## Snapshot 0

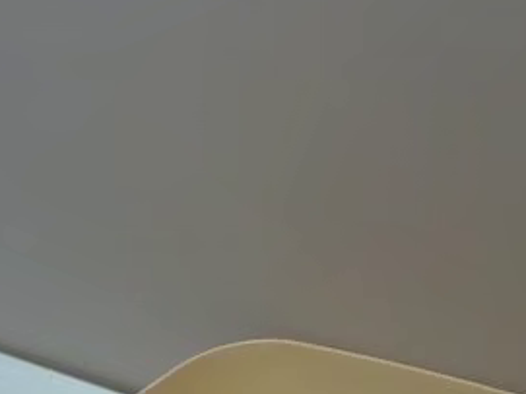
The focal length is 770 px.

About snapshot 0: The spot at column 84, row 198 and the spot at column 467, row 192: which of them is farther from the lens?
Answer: The spot at column 84, row 198
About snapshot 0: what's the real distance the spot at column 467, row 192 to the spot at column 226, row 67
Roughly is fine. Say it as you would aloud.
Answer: Thirteen centimetres
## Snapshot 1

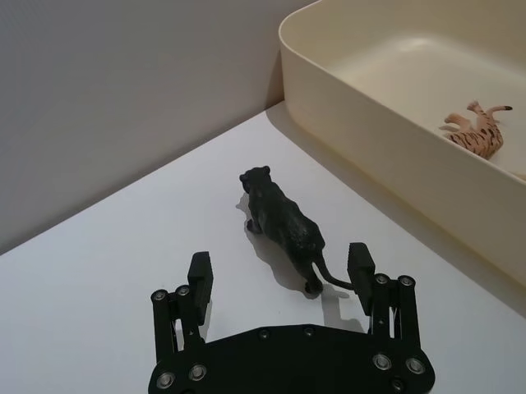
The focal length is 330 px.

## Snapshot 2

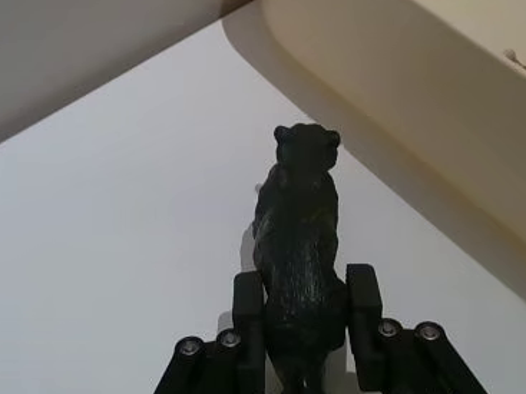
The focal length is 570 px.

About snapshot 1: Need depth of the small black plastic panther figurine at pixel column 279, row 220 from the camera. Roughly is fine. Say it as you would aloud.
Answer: Nineteen centimetres
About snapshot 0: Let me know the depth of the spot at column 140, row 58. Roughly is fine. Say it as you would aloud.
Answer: Forty-one centimetres
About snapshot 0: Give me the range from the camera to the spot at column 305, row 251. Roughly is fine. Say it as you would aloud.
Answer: Forty centimetres
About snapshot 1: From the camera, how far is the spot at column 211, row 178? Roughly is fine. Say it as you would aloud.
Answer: Twenty-seven centimetres
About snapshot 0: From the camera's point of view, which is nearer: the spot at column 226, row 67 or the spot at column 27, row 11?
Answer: The spot at column 226, row 67
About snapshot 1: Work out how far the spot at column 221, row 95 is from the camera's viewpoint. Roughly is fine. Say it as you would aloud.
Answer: Twenty-eight centimetres
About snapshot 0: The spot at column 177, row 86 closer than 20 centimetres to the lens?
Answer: No
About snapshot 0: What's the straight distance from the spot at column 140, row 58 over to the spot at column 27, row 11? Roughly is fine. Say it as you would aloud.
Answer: Eight centimetres
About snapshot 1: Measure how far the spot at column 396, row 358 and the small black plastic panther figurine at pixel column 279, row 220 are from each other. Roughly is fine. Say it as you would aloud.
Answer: Nine centimetres
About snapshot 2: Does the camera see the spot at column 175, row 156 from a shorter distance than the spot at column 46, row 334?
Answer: No
